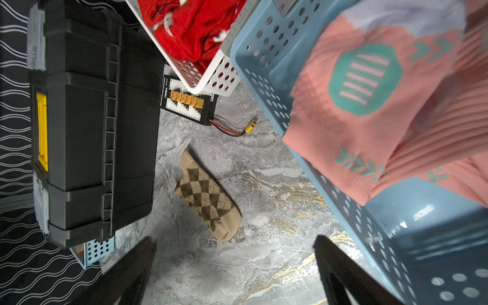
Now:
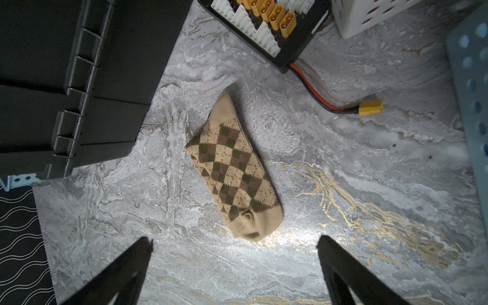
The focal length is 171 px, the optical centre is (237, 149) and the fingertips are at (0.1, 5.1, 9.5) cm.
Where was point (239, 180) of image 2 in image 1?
[209, 199]
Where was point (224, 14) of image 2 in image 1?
[172, 109]
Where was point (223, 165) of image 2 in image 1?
[198, 194]
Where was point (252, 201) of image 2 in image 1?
[216, 210]
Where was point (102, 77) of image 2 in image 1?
[120, 168]
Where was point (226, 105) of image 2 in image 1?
[186, 156]
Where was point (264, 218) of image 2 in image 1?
[227, 219]
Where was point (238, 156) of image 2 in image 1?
[203, 184]
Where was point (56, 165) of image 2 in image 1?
[105, 228]
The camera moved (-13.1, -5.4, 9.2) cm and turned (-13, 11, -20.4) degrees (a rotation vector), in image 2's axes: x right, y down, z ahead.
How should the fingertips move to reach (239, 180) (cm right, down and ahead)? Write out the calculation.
Same point in image 1: (209, 199)
Lens distortion: small
Corrected for the turn = (209, 199) rotated by (13, -11, 20.4) degrees = (166, 142)
Disparity in x = 166 - 239 = -73 px
Pixels from centre = 166 - 237 = -71 px
Depth = (focal length * move right - pixels from centre * move ahead) / disparity = (171 * (-13.1) - (-71) * 9.2) / (-73) = (-2240.1 - (-653.2)) / (-73) = -1586.9 / (-73) = 21.7 cm
Right of the camera ~ 0.4 cm
Down from the camera ~ 3.6 cm
From the fingertips = (right, down, depth) - fingertips = (0.4, 3.6, 21.7) - (0.1, 5.1, 9.5) = (0.3, -1.5, 12.2) cm
If I closed now, would that point be between the fingertips? no
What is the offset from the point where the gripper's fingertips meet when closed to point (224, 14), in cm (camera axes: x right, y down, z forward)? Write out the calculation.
Same point in image 1: (172, 109)
Lens distortion: small
Corrected for the turn = (172, 109) rotated by (13, -11, 20.4) degrees = (152, 27)
Disparity in x = 152 - 224 = -72 px
Pixels from centre = 152 - 237 = -85 px
Depth = (focal length * move right - pixels from centre * move ahead) / disparity = (171 * (-13.1) - (-85) * 9.2) / (-72) = (-2240.1 - (-782)) / (-72) = -1458.1 / (-72) = 20.3 cm
Right of the camera ~ -1.5 cm
Down from the camera ~ -15.0 cm
From the fingertips = (right, down, depth) - fingertips = (-1.5, -15.0, 20.3) - (0.1, 5.1, 9.5) = (-1.6, -20.1, 10.8) cm
If I closed now, would that point be between the fingertips? no
